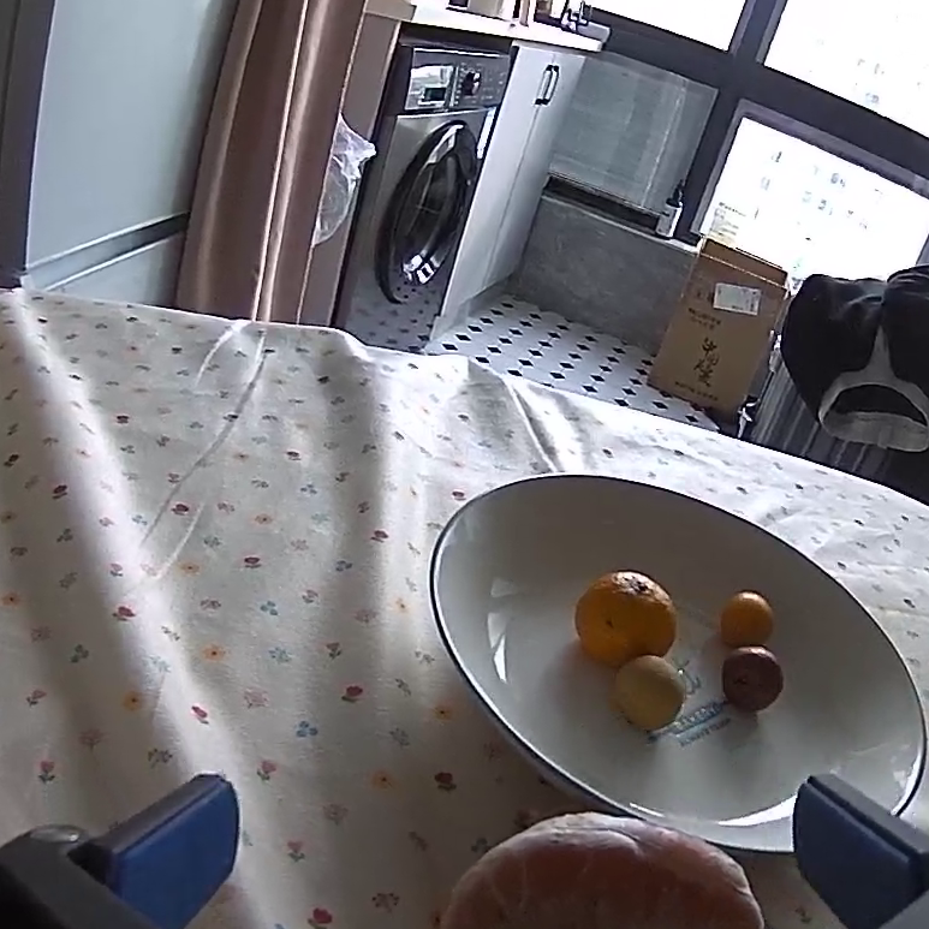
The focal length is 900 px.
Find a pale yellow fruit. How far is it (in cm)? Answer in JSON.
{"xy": [648, 691], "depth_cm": 33.3}
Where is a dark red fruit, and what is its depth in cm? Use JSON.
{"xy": [752, 676], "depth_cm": 35.6}
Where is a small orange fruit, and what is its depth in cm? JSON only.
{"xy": [745, 617], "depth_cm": 39.0}
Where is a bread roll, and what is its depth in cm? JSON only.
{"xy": [599, 910], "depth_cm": 23.5}
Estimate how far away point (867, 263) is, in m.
2.666
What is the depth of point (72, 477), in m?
0.340
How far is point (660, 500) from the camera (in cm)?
42.0
